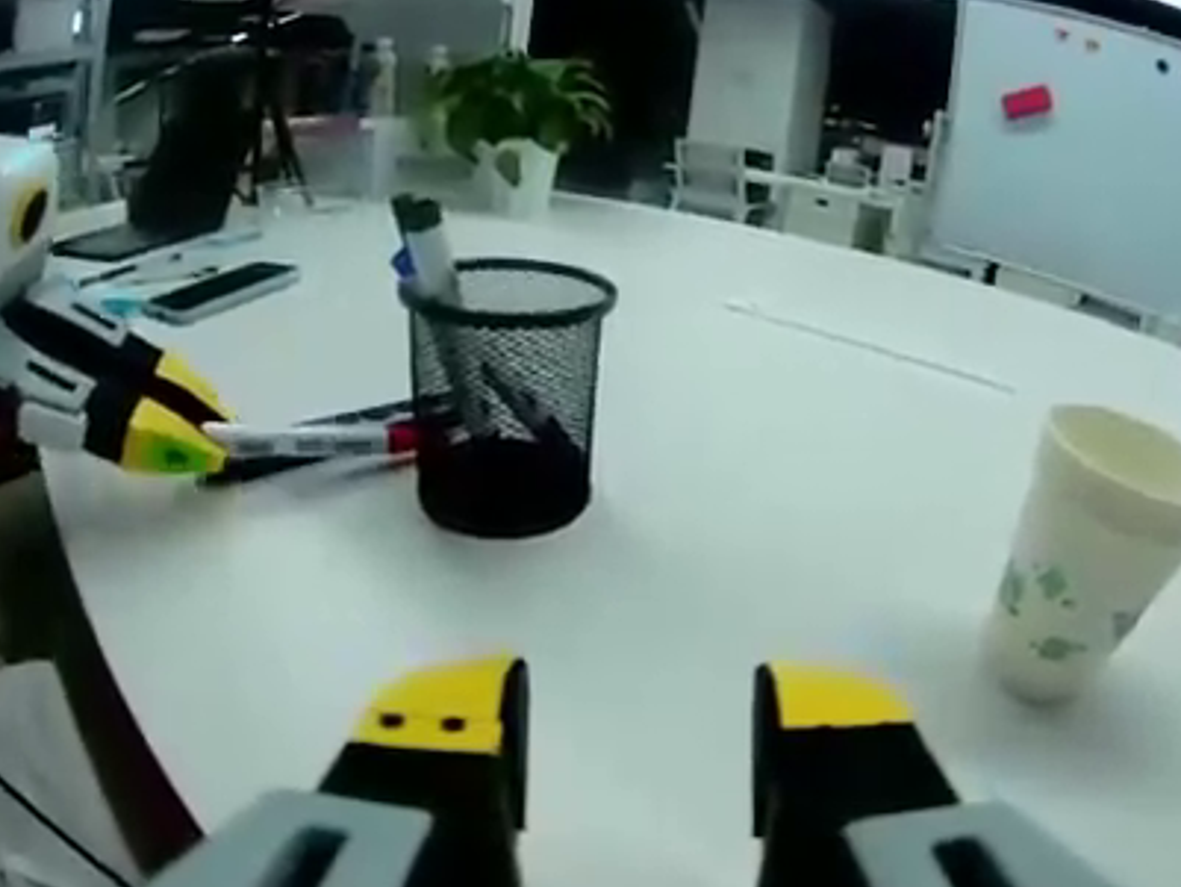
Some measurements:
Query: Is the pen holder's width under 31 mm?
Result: No
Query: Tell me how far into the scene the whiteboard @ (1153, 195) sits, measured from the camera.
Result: 915 mm
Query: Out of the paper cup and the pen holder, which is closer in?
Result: The paper cup
